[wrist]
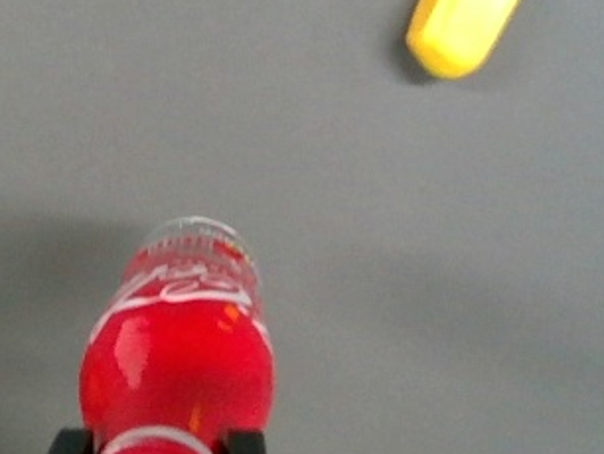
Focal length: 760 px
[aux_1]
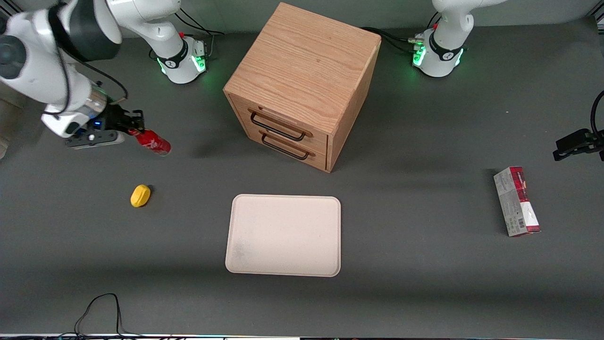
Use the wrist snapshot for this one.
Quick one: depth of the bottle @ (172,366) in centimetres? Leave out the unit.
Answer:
17.4
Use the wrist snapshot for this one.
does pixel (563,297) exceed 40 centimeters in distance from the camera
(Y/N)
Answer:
Y
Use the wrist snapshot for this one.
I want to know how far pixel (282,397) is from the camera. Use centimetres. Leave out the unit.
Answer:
50.6
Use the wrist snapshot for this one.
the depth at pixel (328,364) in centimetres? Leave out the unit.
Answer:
50.3
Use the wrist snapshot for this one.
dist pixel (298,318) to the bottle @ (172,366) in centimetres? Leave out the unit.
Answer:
31.9
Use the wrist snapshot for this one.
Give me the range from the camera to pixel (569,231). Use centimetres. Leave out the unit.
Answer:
49.4
